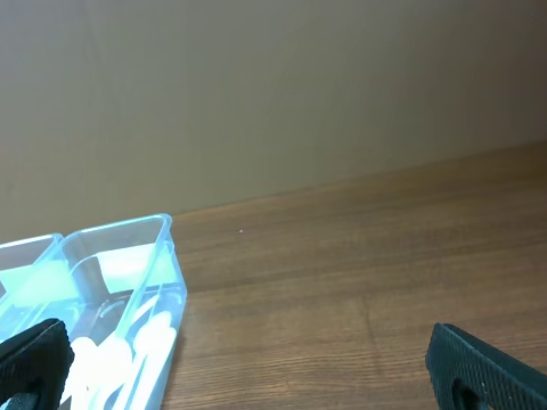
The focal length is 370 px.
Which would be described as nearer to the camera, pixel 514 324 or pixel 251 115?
pixel 514 324

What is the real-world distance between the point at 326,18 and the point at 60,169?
48.3 cm

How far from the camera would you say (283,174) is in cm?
62.1

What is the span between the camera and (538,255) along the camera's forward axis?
380 mm

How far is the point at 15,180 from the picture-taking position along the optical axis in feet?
1.99

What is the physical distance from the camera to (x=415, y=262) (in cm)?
40.5

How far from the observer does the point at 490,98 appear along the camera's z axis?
1.891 feet

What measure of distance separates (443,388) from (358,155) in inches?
21.38

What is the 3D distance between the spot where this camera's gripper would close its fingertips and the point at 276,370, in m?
0.24

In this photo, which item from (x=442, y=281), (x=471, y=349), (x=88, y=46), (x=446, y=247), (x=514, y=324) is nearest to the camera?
(x=471, y=349)

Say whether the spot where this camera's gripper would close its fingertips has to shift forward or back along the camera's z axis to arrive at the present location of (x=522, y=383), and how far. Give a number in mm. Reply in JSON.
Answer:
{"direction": "back", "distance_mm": 28}

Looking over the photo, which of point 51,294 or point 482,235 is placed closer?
point 51,294

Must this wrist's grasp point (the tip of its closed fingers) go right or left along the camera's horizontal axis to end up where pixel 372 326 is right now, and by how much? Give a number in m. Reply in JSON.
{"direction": "right", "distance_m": 0.094}

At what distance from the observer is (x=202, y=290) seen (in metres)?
0.43

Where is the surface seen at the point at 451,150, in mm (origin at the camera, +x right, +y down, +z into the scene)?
(286, -87, 613)

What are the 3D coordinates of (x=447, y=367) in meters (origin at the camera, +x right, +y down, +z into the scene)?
(0.041, 0.038, 0.089)

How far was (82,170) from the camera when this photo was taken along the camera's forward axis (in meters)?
0.60

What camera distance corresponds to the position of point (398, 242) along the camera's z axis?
1.461 ft

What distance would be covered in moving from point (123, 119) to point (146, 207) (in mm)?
159

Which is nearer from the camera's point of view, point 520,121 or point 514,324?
point 514,324

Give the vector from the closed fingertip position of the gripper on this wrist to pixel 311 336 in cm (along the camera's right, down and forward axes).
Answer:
(4.1, 8.5, 24.4)

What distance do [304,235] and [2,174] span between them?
1.721 feet

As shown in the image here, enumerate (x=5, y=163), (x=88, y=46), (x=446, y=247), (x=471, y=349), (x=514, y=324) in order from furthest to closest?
(x=5, y=163) > (x=88, y=46) > (x=446, y=247) > (x=514, y=324) > (x=471, y=349)

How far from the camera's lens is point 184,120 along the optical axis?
57.1 cm

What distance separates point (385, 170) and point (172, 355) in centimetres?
44.4

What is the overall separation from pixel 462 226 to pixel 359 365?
0.775 feet

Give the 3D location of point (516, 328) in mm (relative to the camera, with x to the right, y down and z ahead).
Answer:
(194, 99, 308)
